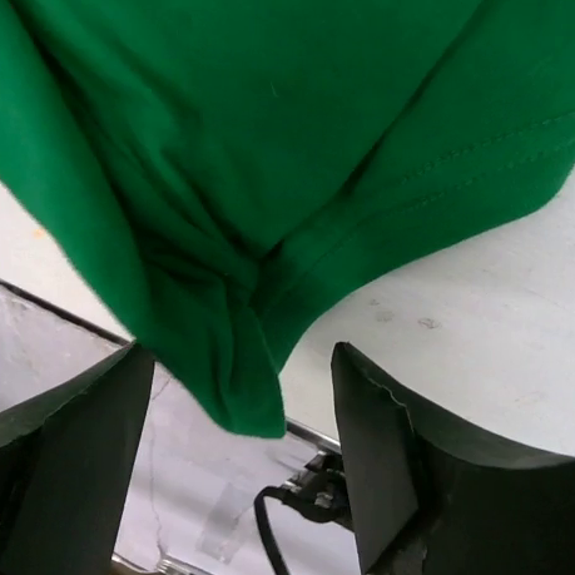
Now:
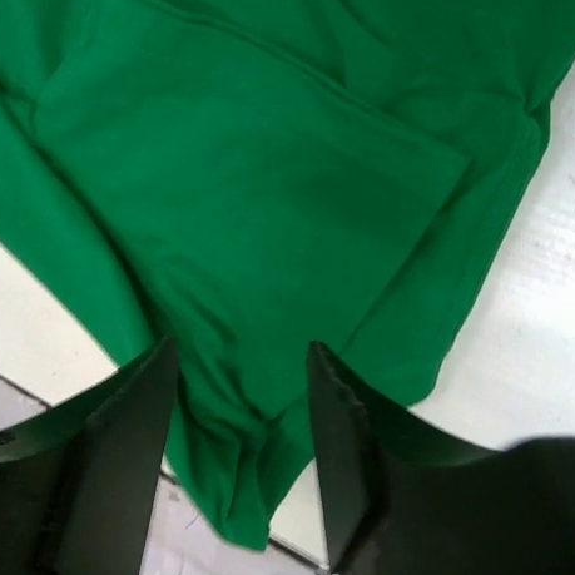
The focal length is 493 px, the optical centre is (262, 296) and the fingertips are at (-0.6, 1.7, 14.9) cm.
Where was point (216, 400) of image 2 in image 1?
[175, 224]
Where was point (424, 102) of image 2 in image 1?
out of view
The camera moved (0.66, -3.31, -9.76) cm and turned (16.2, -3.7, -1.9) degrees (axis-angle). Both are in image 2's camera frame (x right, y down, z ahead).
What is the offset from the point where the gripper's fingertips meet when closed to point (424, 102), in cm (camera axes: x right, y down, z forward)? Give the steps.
Same point in image 1: out of view, so can't triangulate
Estimated depth ≈ 16.6 cm
Right of the camera = (x − centre x) × depth / focal length = (424 − 262) × 16.6 / 493 = 5.5 cm
Down from the camera = (y − centre y) × depth / focal length = (102 − 296) × 16.6 / 493 = -6.5 cm
Offset = (right, down, depth) − fingertips = (5.5, -6.5, 16.6) − (-0.6, 1.7, 14.9) = (6.1, -8.2, 1.7) cm
Would closing now pinch that exact spot? no
